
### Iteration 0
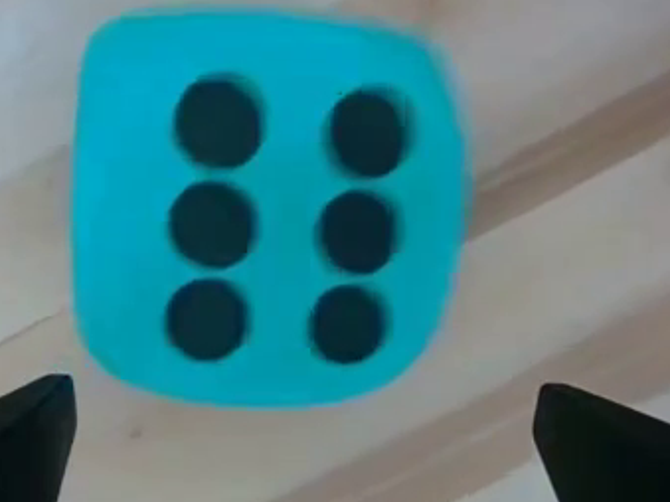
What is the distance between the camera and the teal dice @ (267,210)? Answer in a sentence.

I'd say 12.4 cm.

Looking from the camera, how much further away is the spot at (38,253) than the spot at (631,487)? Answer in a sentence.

The spot at (38,253) sits 10.0 cm further back.

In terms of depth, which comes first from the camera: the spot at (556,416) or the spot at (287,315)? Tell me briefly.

Looks like the spot at (556,416).


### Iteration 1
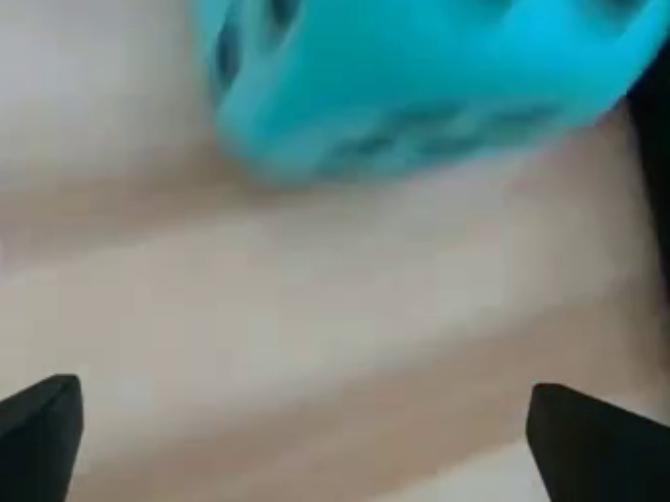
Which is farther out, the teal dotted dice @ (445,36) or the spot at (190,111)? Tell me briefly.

the spot at (190,111)


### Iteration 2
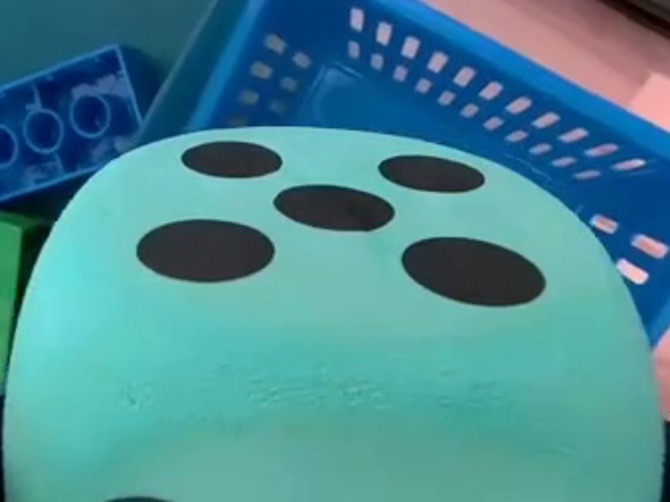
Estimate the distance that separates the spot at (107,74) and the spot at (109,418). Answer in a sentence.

They're about 14.3 cm apart.

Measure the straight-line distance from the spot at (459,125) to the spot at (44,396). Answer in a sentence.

My estimate is 15.0 cm.

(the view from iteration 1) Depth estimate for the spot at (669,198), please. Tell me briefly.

Estimated at 23.4 cm.

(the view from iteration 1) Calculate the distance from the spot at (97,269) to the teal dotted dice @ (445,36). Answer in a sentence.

I get 9.5 cm.

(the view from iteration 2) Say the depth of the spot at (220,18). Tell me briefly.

Approximately 13.7 cm.

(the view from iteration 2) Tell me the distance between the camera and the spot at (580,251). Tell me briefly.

9.0 cm, roughly.

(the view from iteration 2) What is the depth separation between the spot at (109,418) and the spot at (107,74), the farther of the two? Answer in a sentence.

That's about 11.7 cm.

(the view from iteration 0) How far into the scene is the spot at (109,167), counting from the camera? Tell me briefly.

Approximately 11.5 cm.

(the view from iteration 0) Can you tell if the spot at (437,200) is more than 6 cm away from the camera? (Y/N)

Y

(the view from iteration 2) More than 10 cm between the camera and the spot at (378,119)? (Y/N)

Y

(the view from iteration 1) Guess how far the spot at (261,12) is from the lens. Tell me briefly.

Looks like 12.6 cm.

